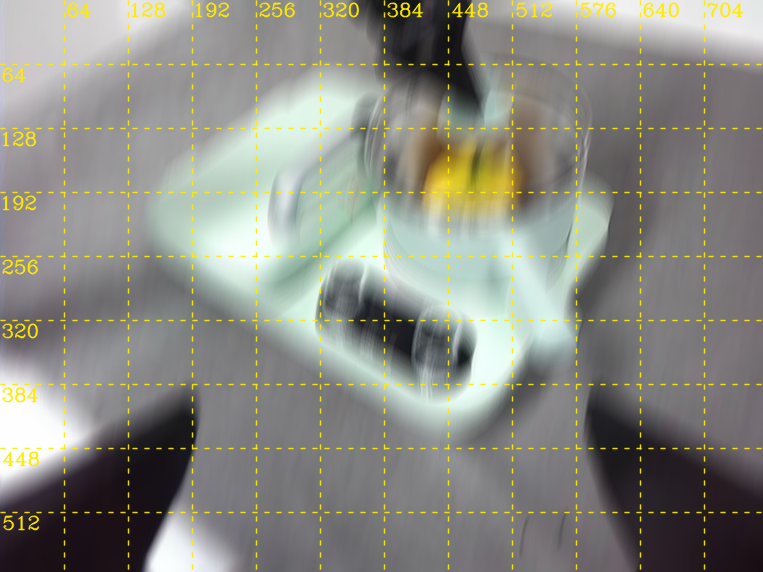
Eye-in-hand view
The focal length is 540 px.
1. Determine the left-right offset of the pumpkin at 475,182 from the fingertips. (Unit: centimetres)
It's 6.6 centimetres right.
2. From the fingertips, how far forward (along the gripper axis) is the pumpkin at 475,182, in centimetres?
About 31.6 centimetres along the axis.
